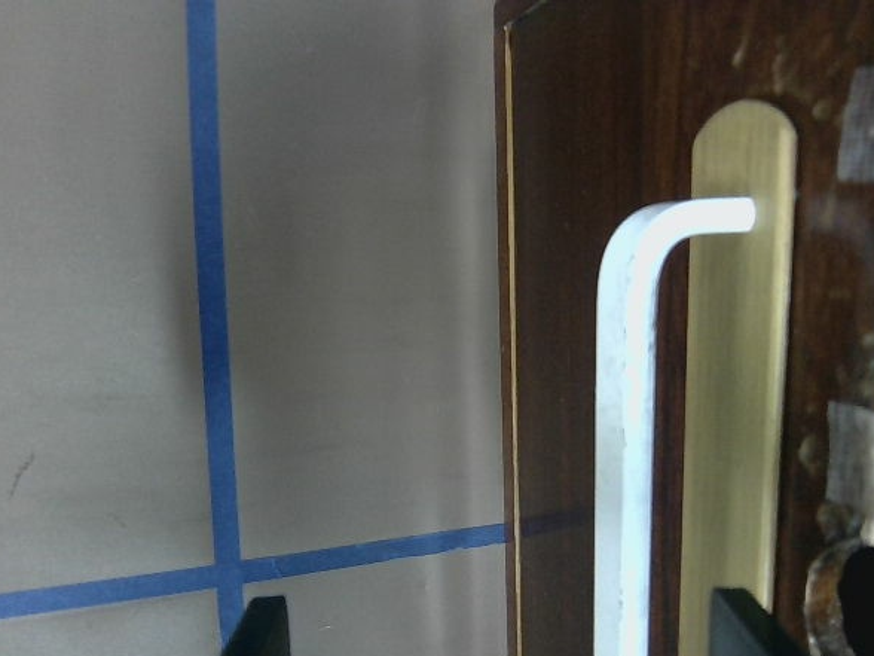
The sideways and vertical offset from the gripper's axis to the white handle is 0.029 metres right and 0.083 metres up.
